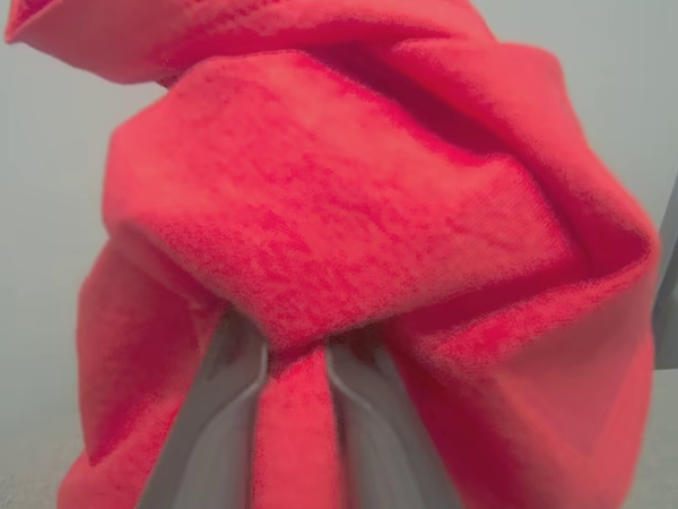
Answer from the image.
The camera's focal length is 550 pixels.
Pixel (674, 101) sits 56.1 cm from the camera.
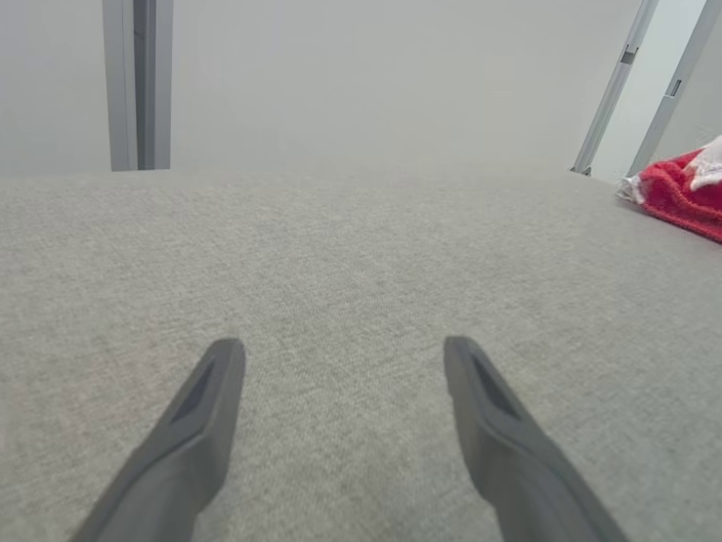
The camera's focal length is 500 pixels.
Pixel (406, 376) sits 14.1 cm from the camera.
